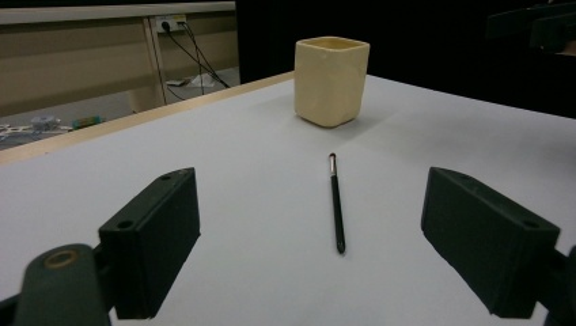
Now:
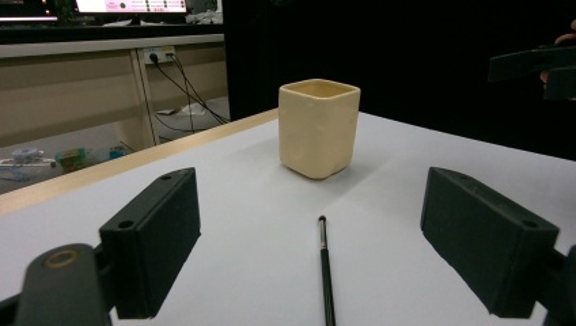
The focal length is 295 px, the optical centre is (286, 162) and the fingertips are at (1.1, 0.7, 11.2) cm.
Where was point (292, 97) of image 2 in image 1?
[308, 50]
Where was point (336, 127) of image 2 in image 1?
[347, 78]
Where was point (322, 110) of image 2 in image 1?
[335, 62]
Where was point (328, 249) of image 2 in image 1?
[337, 176]
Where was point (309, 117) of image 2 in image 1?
[322, 68]
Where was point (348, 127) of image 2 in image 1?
[358, 79]
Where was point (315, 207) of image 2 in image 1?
[326, 149]
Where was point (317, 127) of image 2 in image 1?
[330, 77]
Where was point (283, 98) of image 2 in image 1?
[299, 52]
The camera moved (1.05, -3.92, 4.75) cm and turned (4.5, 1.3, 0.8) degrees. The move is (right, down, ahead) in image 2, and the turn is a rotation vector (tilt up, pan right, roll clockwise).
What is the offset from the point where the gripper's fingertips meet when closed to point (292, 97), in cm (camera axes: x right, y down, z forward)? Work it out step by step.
In image 1: (308, 50)
Lens distortion: small
With the camera's turn undone = (308, 50) rotated by (-4.5, -1.3, -0.8) degrees = (299, 76)
Shift in y = 76 - 97 = -21 px
Pixels from centre = 76 - 162 = -86 px
Depth = (focal length × move down - pixels from centre × move ahead) / shift = (295 × (-3.92) - (-86) × 4.75) / (-21) = (-1156.4 - (-408.5)) / (-21) = -747.9 / (-21) = 35.6 cm
Right of the camera = (x - centre x) × depth / focal length = (292 - 286) × 35.6 / 295 = 0.7 cm
Down from the camera = (y - centre y) × depth / focal length = (97 - 162) × 35.6 / 295 = -7.8 cm
Offset = (right, down, depth) - fingertips = (0.7, -7.8, 35.6) - (1.1, 0.7, 11.2) = (-0.4, -8.5, 24.4) cm
Is that point where the fingertips would close? no
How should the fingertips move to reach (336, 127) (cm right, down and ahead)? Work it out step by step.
In image 1: (347, 78)
Lens distortion: small
With the camera's turn undone = (347, 78) rotated by (-4.5, -1.3, -0.8) degrees = (338, 102)
Shift in y = 102 - 127 = -25 px
Pixels from centre = 102 - 162 = -60 px
Depth = (focal length × move down - pixels from centre × move ahead) / shift = (295 × (-3.92) - (-60) × 4.75) / (-25) = (-1156.4 - (-285)) / (-25) = -871.4 / (-25) = 34.9 cm
Right of the camera = (x - centre x) × depth / focal length = (336 - 286) × 34.9 / 295 = 5.9 cm
Down from the camera = (y - centre y) × depth / focal length = (127 - 162) × 34.9 / 295 = -4.1 cm
Offset = (right, down, depth) - fingertips = (5.9, -4.1, 34.9) - (1.1, 0.7, 11.2) = (4.8, -4.8, 23.7) cm
Is that point where the fingertips would close? no
